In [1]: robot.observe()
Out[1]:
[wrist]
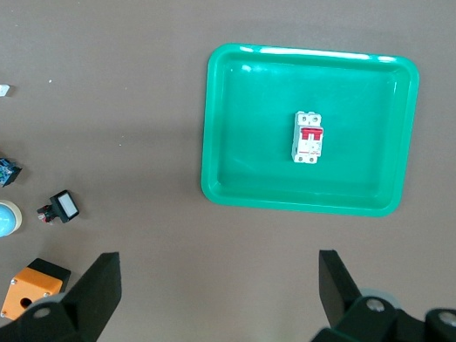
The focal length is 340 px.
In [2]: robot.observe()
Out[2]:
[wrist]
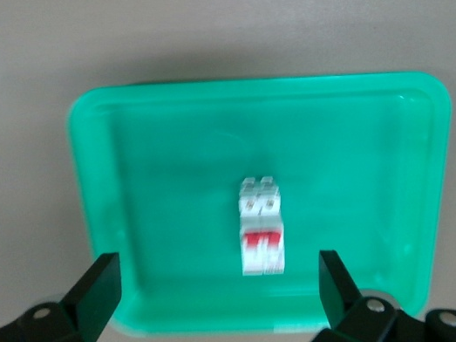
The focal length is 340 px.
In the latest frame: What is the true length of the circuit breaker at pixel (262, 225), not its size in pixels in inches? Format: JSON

{"value_in": 3.4}

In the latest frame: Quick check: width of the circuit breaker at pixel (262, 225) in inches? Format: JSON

{"value_in": 1.4}

